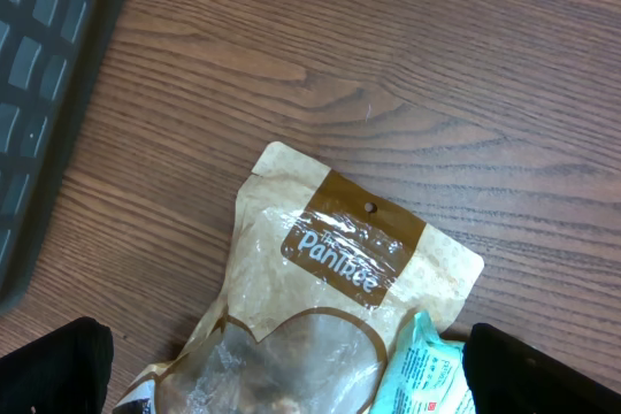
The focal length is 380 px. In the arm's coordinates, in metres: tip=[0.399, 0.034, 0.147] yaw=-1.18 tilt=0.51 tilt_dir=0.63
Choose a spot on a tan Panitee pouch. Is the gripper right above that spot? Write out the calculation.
Tan Panitee pouch: at (343, 265)
Going straight down, the gripper lands at: (310, 273)
Error right in the image ≈ 0.019 m
Error up in the image ≈ 0.005 m
Image right, in the arm's axes = (cos(yaw), sin(yaw)) = (cos(-1.18), sin(-1.18)) = (0.381, -0.925)
Image up, in the arm's axes = (-sin(yaw), cos(yaw)) = (0.925, 0.381)
Move = error right × image right + error up × image up = 0.019 × (0.381, -0.925) + 0.005 × (0.925, 0.381) = (0.012, -0.016) m
New position = tip + move = (0.399, 0.034) + (0.012, -0.016) = (0.411, 0.018) m
Distance to move = √(0.012² + (-0.016)²) = 0.02000 m
Lined up (within 0.02 m)? 0.02000 ≥ 0.02, so no
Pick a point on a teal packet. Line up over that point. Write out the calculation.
Teal packet: at (424, 386)
Going straight down, the gripper lands at: (310, 273)
Error right in the image ≈ 0.064 m
Error up in the image ≈ -0.060 m
Image right, in the arm's axes = (cos(yaw), sin(yaw)) = (cos(-1.18), sin(-1.18)) = (0.381, -0.925)
Image up, in the arm's axes = (-sin(yaw), cos(yaw)) = (0.925, 0.381)
Move = error right × image right + error up × image up = 0.064 × (0.381, -0.925) + (-0.060) × (0.925, 0.381) = (-0.031, -0.082) m
New position = tip + move = (0.399, 0.034) + (-0.031, -0.082) = (0.368, -0.048) m
Distance to move = √((-0.031)² + (-0.082)²) = 0.088 m
Already lined up (within 0.02 m)? 0.088 ≥ 0.02, so no
